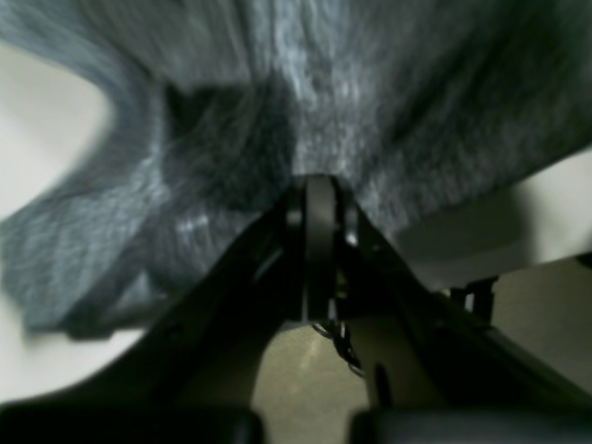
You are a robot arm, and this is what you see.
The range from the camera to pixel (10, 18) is 12.0 cm.
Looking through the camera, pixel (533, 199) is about 13.1 cm away.
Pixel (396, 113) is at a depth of 12.6 cm.
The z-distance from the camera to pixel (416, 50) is 12.6 cm.
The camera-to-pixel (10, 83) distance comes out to 12.7 cm.
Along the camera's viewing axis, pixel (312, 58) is 12.5 cm out.
